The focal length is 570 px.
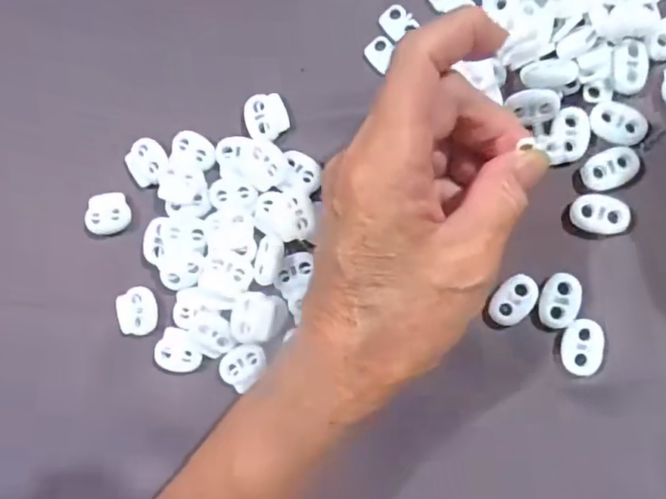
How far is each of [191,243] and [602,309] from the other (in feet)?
0.586

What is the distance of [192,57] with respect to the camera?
0.625 metres

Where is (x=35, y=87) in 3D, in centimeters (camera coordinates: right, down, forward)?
(-24.9, -13.6, 47.9)

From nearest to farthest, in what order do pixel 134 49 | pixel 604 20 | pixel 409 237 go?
pixel 409 237 < pixel 604 20 < pixel 134 49

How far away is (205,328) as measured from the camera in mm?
253

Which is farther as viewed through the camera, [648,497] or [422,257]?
[648,497]

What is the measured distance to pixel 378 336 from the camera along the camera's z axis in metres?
0.184

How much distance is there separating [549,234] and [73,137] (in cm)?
43.7

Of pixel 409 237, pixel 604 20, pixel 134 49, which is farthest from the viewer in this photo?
pixel 134 49

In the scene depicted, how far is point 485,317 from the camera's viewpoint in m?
0.238

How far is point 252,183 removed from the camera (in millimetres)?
256

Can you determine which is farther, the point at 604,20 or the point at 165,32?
the point at 165,32

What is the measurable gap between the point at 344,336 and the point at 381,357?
0.014 m

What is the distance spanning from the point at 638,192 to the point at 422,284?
0.113 metres

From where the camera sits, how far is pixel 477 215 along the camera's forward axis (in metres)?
0.193

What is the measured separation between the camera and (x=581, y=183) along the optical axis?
238mm

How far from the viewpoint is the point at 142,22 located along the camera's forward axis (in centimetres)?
58.2

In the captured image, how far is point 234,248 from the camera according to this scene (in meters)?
0.254

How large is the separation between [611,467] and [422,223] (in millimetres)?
135

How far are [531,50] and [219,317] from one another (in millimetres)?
175

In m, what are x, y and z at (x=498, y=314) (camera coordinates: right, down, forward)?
(0.068, 0.027, 0.236)

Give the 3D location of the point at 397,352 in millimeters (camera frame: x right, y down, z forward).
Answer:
(21, 34, 186)

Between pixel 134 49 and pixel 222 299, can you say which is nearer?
pixel 222 299
